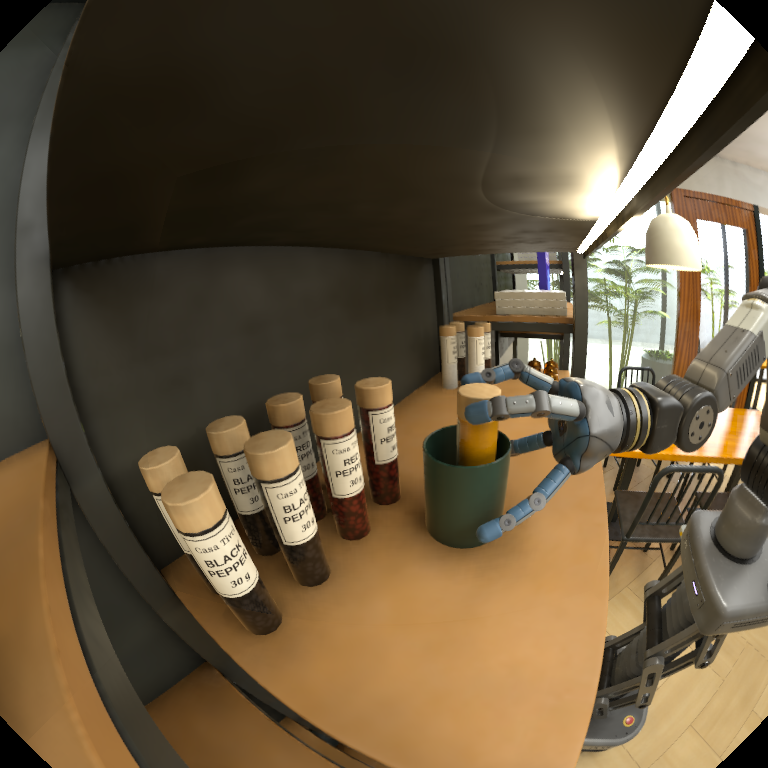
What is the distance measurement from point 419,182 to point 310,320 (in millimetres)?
251

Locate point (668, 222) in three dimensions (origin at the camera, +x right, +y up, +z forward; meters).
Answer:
(1.413, 0.802, 0.890)

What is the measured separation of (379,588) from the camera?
0.21 metres

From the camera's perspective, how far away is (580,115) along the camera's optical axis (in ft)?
0.22

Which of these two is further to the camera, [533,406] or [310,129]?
[533,406]

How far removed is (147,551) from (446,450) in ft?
1.04

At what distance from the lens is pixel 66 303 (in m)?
0.14

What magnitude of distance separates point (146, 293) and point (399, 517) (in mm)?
323

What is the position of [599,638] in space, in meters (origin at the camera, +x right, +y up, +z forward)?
(0.150, -0.177, 0.121)

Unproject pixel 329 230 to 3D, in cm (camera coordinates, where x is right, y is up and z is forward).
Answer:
(-5.7, 15.9, 28.7)

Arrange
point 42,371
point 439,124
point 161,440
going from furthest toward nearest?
1. point 161,440
2. point 42,371
3. point 439,124

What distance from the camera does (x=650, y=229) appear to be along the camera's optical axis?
3.312ft

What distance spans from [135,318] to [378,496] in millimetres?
295

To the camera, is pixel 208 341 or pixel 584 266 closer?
pixel 208 341

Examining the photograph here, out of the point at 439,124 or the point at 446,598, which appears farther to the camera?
the point at 446,598

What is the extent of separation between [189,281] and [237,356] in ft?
0.31

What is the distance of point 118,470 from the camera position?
18.6 centimetres

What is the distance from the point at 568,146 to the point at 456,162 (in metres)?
0.06

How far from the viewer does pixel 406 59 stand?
51 mm

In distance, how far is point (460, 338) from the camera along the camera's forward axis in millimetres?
670

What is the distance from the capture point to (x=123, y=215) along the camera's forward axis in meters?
0.11

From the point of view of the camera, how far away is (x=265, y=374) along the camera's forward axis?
1.082 feet

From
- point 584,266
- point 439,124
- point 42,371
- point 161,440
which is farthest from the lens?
point 584,266
